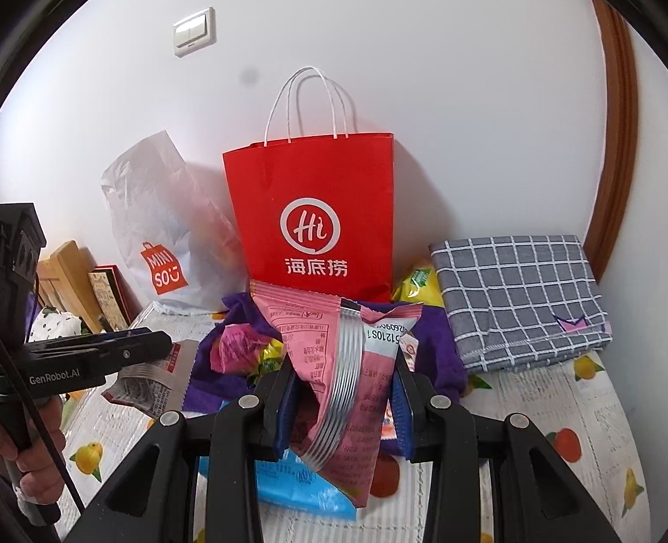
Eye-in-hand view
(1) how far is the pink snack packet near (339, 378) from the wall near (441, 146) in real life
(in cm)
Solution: Approx. 40.7 cm.
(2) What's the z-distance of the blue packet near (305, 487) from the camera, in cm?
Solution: Approx. 16.5 cm.
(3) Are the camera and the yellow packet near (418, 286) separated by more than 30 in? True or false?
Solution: False.
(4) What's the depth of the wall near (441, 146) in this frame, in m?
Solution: Approx. 0.373 m.
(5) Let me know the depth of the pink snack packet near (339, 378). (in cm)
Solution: Approx. 9.0 cm.
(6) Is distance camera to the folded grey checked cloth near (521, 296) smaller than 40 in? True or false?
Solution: True.
